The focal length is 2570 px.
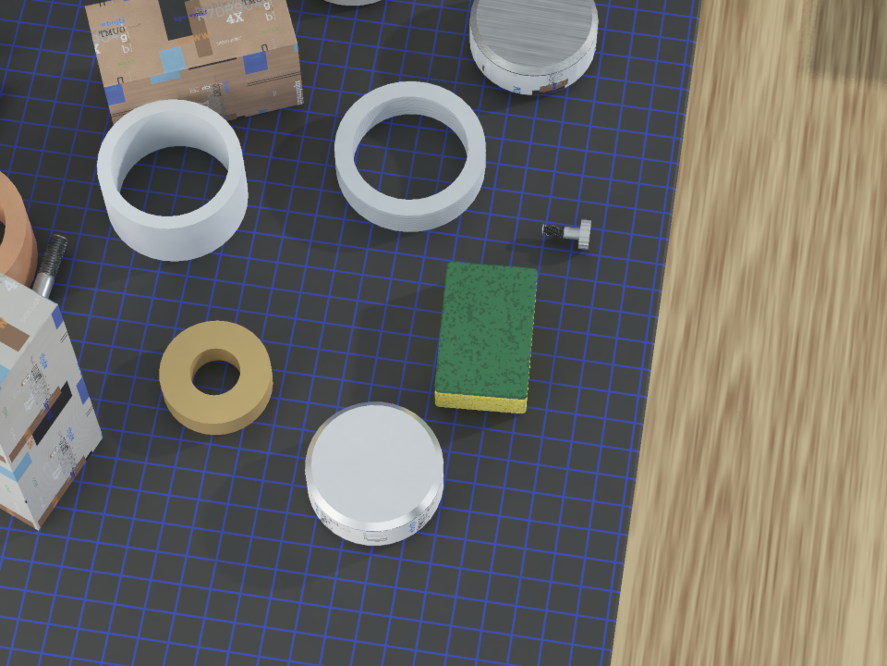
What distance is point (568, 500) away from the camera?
1.600 meters

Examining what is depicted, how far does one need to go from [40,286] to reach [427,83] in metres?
0.286

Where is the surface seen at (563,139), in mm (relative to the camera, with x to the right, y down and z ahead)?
(79, -128, 1703)

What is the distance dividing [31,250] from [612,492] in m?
0.402

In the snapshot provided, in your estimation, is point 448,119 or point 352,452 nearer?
point 352,452

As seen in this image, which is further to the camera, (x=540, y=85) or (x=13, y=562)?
(x=540, y=85)

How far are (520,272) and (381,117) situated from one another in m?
0.156

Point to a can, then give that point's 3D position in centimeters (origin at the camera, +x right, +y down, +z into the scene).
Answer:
[374,473], at (-4.2, 8.6, 157.1)

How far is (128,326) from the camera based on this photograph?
1.649m

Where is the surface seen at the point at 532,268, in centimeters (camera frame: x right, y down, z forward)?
(5.7, -4.1, 163.2)

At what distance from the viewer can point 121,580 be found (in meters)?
1.580

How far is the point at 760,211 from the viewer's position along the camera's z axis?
2.484m

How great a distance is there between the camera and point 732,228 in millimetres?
2477

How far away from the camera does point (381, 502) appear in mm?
1563

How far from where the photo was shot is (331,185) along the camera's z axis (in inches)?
66.52

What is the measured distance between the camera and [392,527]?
1.560 meters

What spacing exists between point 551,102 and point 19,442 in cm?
44.7
